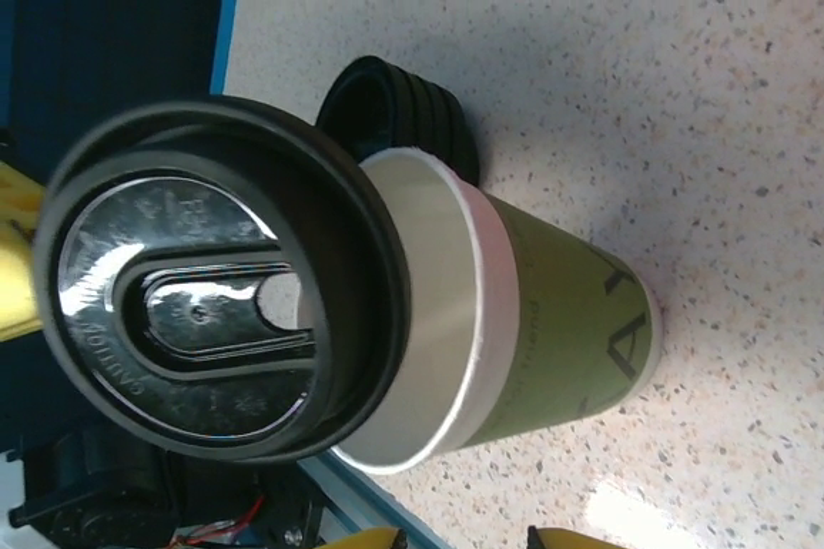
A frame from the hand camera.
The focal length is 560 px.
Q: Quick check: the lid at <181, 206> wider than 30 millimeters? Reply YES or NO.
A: YES
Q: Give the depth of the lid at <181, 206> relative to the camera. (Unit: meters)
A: 0.105 meters
